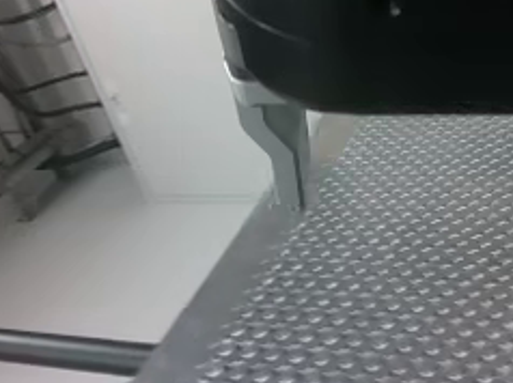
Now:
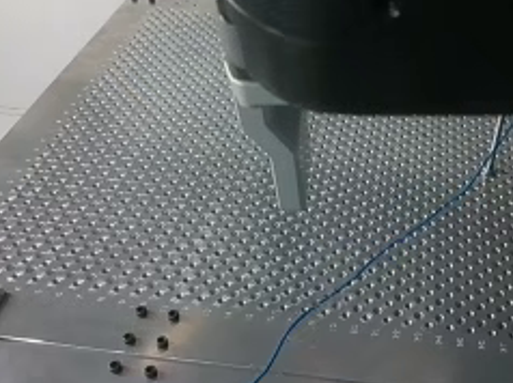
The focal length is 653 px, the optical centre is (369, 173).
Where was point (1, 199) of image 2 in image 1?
[255, 283]
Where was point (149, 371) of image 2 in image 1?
out of view
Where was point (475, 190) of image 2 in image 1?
out of view
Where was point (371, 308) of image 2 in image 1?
out of view
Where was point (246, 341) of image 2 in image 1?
out of view
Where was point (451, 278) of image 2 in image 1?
out of view
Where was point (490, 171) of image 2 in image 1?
out of view
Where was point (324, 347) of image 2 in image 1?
out of view
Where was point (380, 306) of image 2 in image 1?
out of view
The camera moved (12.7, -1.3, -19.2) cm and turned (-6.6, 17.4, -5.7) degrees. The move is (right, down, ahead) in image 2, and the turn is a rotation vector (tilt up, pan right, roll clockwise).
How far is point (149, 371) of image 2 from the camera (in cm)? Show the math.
Match in image 1: out of view, so can't triangulate
Depth by eye ≈ 56.3 cm
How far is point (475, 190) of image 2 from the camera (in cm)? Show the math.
Match in image 1: out of view, so can't triangulate
Depth by eye ≈ 78.2 cm
